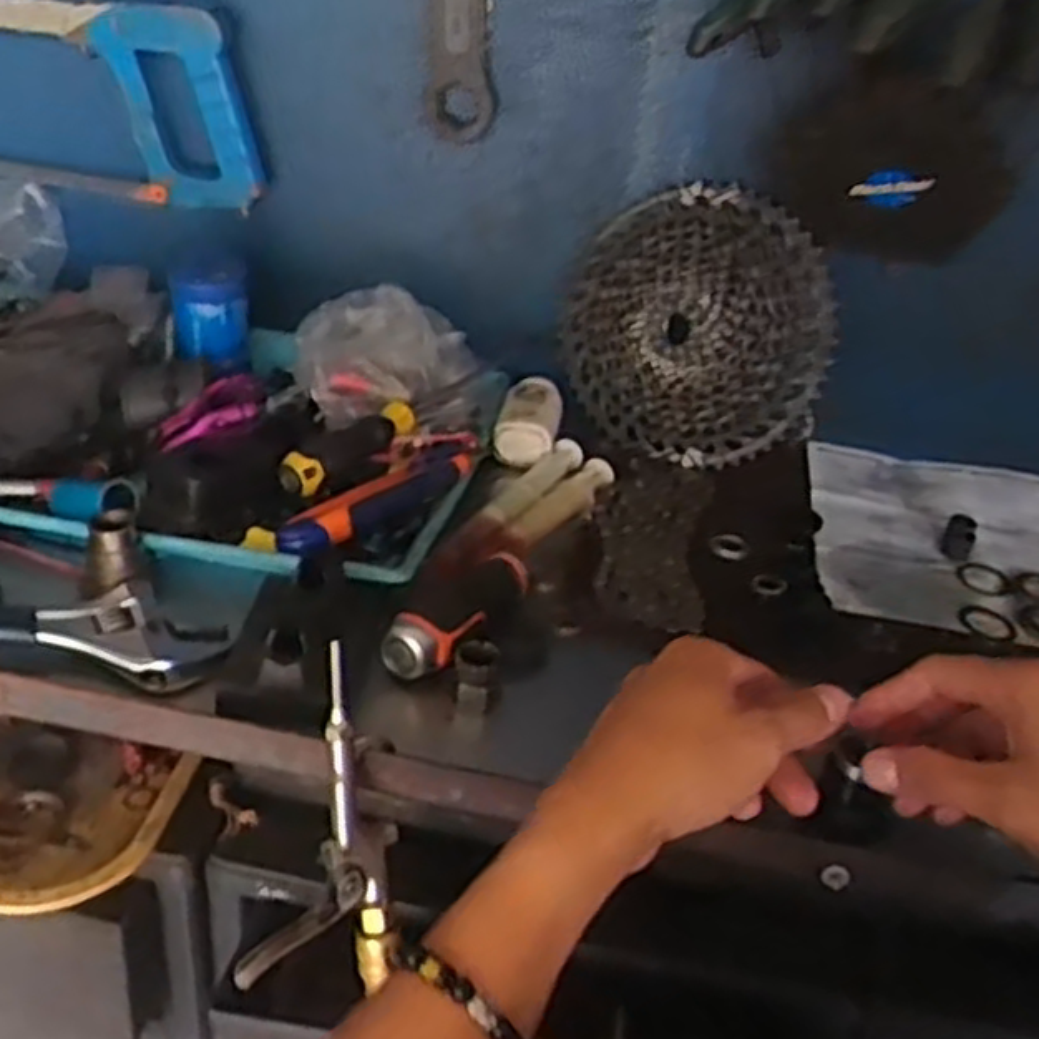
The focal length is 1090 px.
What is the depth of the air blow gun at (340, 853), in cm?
48.8
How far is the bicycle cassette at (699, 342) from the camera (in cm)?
75.2
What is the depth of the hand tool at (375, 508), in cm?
66.2
